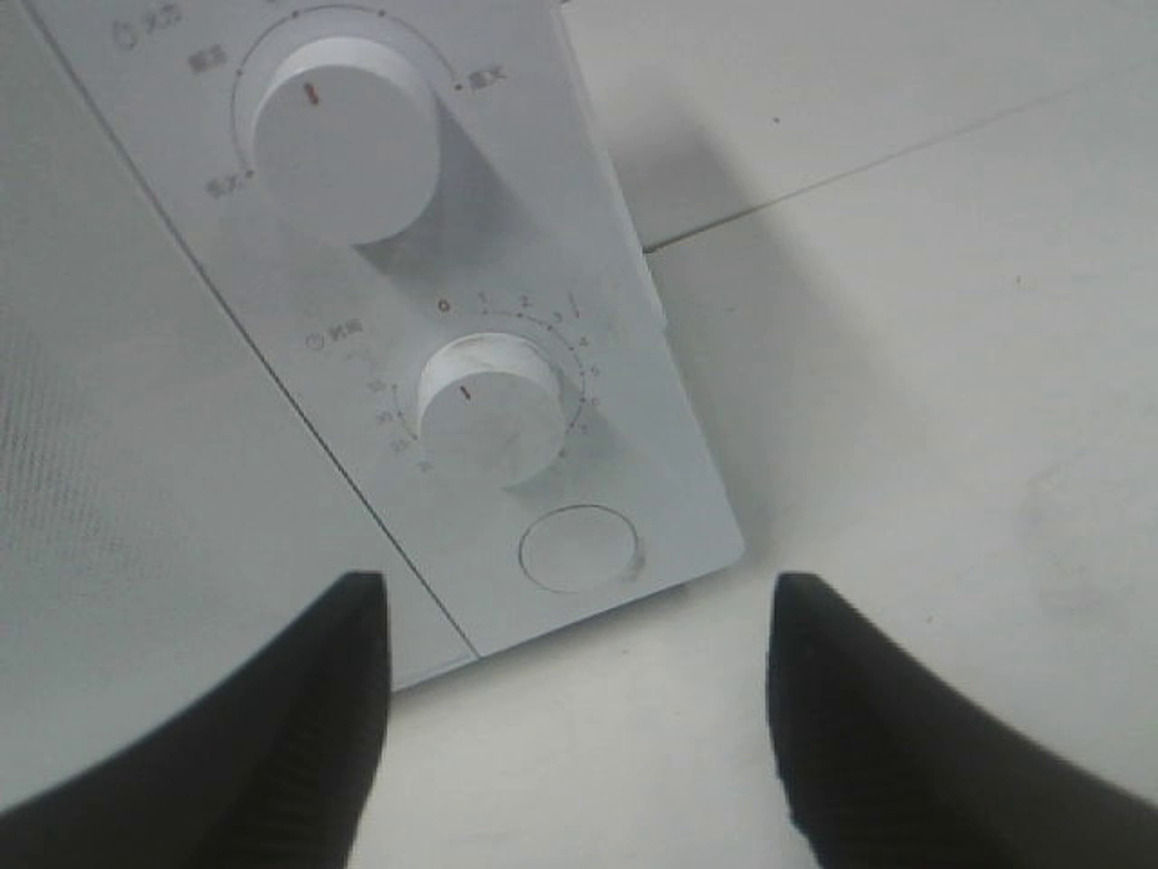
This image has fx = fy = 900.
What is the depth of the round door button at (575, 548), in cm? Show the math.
Physical size ≈ 3.6 cm
Edges: (521, 565), (636, 531)
Size in the image = √((636 − 521)² + (565 − 531)²) = 120 px
Distance from the camera = focal length × physical size ÷ size in the image = 900 × 3.6 ÷ 120 = 27.0 cm
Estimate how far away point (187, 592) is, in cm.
26.1
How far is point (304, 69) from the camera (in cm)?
17.0
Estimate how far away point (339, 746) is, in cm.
9.5
